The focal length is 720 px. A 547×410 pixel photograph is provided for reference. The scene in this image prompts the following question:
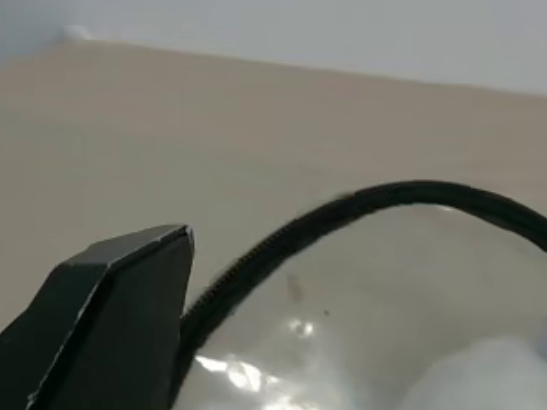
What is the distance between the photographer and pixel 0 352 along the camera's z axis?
0.220 feet

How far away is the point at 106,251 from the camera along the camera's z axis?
0.286 ft

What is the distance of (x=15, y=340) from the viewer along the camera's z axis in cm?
6.8

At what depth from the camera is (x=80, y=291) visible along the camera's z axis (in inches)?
2.91

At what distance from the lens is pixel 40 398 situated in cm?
6.3

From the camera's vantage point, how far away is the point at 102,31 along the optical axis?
2.692ft
